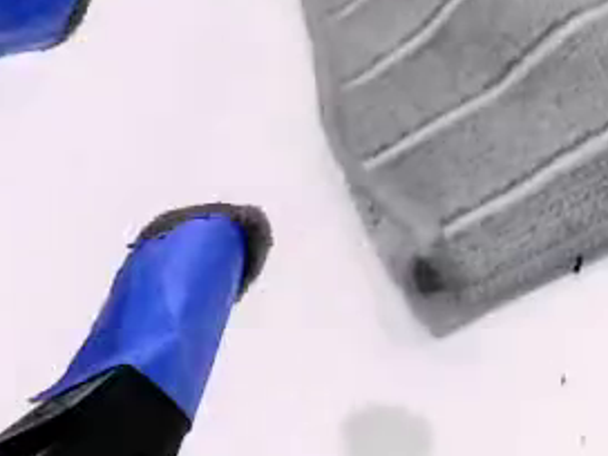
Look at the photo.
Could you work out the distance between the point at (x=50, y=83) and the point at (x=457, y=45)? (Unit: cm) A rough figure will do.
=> 15
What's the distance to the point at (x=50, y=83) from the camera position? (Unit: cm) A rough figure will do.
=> 31
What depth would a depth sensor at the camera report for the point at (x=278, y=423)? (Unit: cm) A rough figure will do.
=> 21
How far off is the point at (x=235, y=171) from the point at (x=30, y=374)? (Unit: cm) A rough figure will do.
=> 8
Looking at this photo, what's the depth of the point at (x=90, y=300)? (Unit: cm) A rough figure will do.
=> 26
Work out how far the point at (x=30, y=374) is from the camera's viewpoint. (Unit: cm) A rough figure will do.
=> 26
